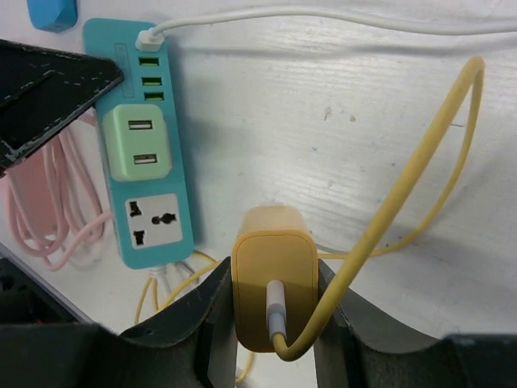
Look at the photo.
teleop here, will the green USB adapter fit between the pads at 21 mm open?
No.
In this image, which is closer: the yellow plug or the green USB adapter? Answer in a sentence.
The yellow plug is closer.
Range to the white connector at (148, 41) in millimeters? Tell me briefly.
Close to 217 mm.
